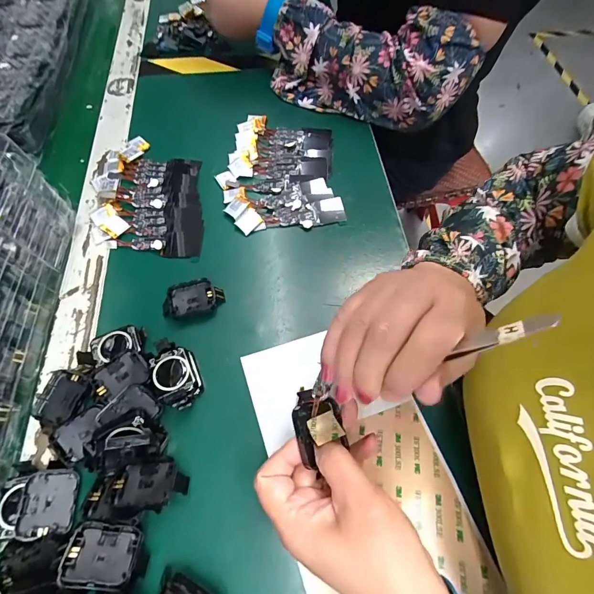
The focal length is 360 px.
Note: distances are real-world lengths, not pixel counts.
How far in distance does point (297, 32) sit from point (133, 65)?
9.68 inches

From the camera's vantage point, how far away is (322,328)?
1.060 ft

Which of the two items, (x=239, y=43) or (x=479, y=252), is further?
(x=239, y=43)

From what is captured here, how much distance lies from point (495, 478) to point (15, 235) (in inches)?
15.26

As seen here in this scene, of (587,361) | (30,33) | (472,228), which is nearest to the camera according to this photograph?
(587,361)

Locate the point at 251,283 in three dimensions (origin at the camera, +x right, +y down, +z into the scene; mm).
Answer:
(-43, -13, 343)

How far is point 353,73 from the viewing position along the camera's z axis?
422 mm

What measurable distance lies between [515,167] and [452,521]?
29.5 cm

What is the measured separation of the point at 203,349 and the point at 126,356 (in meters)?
0.062

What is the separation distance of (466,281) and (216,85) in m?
0.439

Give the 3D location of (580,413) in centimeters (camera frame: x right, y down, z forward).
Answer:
(14.9, 6.1, 18.9)

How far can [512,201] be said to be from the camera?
11.79 inches

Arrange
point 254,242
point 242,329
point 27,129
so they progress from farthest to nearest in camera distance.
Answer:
point 27,129
point 254,242
point 242,329

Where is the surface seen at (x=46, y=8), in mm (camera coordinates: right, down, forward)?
(-346, -398, 495)

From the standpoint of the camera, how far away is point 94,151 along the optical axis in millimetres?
432

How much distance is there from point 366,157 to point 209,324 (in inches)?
10.70

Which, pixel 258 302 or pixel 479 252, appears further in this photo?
pixel 258 302

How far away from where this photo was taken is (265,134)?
439 mm

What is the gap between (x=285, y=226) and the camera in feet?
1.232

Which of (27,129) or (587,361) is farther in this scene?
(27,129)

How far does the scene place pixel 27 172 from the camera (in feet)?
0.989

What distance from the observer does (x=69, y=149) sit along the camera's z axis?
18.66 inches

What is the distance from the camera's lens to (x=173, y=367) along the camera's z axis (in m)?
0.289
